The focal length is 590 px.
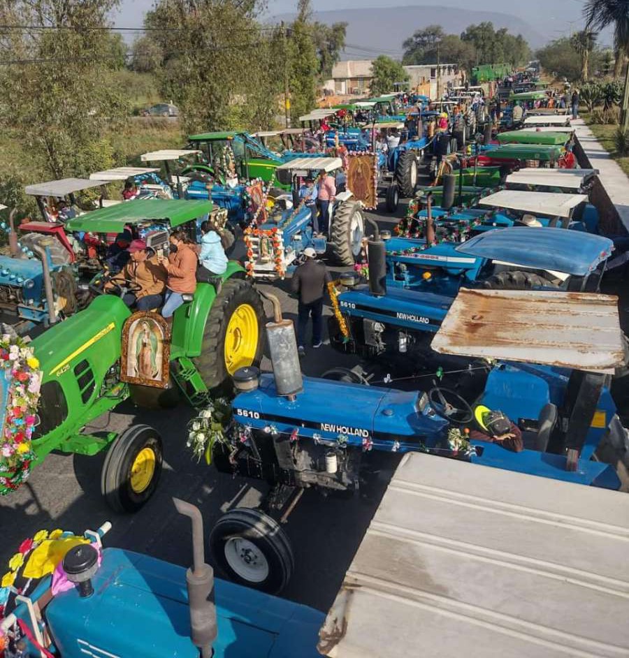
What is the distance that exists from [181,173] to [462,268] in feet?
27.3

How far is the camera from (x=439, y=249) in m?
7.12

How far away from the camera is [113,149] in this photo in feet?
51.3

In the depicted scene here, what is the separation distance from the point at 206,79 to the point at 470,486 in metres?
17.5

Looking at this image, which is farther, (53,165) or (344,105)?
(344,105)

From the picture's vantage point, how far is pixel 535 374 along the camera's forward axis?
438 cm

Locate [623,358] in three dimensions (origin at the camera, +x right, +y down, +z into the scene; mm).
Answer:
(1503, 145, 2877)

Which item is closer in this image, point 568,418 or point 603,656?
point 603,656

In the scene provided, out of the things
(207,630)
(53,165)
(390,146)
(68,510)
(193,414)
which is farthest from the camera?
(390,146)

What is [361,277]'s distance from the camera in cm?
725

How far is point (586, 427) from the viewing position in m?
3.25

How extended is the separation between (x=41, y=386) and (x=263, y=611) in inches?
103

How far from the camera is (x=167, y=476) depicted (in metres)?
5.24

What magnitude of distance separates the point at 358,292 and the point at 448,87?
38828 millimetres

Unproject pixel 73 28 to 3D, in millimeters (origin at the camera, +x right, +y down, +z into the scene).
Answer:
(-4719, -5867, 11547)

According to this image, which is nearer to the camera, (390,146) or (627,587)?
(627,587)

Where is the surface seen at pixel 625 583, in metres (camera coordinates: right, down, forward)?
(0.97, 0.79, 1.84)

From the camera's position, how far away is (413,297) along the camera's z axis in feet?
20.0

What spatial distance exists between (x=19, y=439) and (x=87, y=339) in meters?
0.98

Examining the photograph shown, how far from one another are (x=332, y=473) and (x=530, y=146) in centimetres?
1020

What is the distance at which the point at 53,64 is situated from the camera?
37.5ft

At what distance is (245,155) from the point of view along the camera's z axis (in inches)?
505

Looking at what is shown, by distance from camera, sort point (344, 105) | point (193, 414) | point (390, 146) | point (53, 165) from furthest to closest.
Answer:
point (344, 105), point (390, 146), point (53, 165), point (193, 414)
